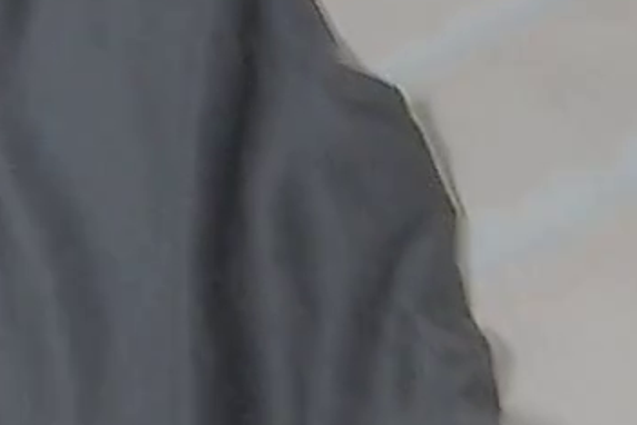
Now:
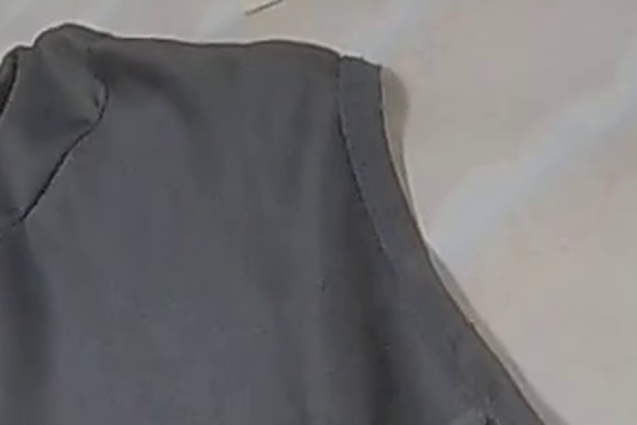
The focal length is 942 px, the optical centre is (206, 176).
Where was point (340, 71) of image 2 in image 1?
out of view
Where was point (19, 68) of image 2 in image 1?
out of view
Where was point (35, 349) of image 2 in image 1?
[22, 6]
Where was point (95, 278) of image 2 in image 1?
out of view
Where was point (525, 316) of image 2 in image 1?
out of view
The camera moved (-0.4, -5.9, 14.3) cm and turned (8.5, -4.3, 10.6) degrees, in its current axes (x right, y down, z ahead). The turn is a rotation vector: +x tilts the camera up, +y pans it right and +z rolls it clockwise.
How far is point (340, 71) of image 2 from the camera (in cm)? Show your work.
In image 1: out of view, so can't triangulate
Depth by eye ≈ 26.2 cm
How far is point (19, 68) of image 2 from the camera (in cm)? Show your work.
In image 1: out of view, so can't triangulate
Depth by eye ≈ 39.9 cm
